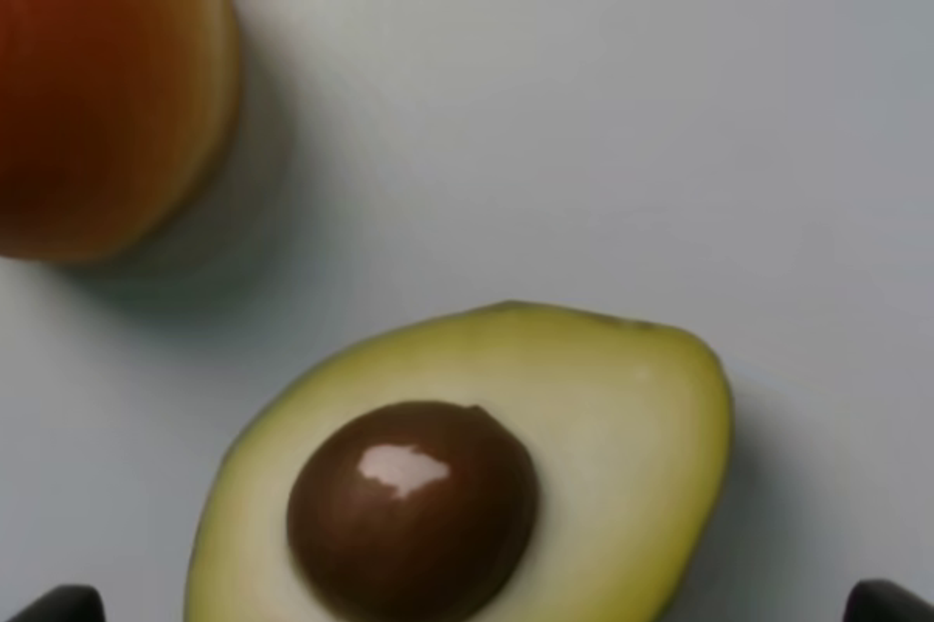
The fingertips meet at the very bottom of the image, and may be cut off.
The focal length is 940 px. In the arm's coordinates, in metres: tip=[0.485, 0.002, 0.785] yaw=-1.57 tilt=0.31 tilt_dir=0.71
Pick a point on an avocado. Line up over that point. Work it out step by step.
Avocado: pixel (470, 512)
Where the gripper would land: (478, 561)
Offset right in the picture ~ -0.001 m
Offset up in the picture ~ 0.007 m
Picture right, in the arm's axes = (cos(yaw), sin(yaw)) = (cos(-1.57), sin(-1.57)) = (0.001, -1.000)
Picture up, in the arm's axes = (-sin(yaw), cos(yaw)) = (1.000, 0.001)
Move = offset right * picture right + offset up * picture up = -0.001 * (0.001, -1.000) + 0.007 * (1.000, 0.001) = (0.007, 0.001) m
Goal = tip + move = (0.485, 0.002) + (0.007, 0.001) = (0.492, 0.003) m
Distance to move = sqrt(0.007**2 + 0.001**2) = 0.007 m
Lined up already (within 0.02 m)? 0.007 < 0.02, so yes
